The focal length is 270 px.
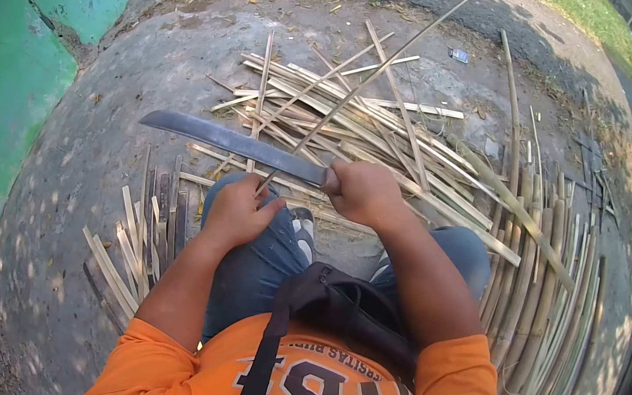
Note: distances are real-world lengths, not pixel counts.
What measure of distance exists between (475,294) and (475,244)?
0.279 ft

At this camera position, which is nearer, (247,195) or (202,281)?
(202,281)

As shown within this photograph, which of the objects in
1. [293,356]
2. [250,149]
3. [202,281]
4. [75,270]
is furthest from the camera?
[75,270]

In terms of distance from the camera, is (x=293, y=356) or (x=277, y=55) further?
(x=277, y=55)

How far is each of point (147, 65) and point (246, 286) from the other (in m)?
1.278

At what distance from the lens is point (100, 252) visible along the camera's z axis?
685mm

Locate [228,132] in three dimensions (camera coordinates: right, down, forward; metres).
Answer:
(-0.121, -0.090, 0.354)

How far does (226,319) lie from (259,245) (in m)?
0.152

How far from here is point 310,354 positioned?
0.295m

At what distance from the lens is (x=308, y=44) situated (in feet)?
3.598

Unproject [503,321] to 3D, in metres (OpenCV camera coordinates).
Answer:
(0.656, 0.418, 0.687)

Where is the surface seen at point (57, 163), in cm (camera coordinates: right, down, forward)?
(-120.6, -16.2, 82.3)

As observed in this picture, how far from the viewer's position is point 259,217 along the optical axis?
15.13 inches

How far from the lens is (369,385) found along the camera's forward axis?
0.847 ft

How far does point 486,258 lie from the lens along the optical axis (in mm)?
400

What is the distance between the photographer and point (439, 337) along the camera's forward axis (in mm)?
313

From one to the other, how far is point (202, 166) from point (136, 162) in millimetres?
296

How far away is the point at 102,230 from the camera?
75.6 centimetres

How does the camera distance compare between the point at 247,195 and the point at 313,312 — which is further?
the point at 247,195

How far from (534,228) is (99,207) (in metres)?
1.589

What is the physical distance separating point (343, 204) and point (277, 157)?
11.6 cm

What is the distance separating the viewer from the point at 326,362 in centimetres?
29.1

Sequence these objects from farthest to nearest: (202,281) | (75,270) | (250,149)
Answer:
(75,270) → (250,149) → (202,281)
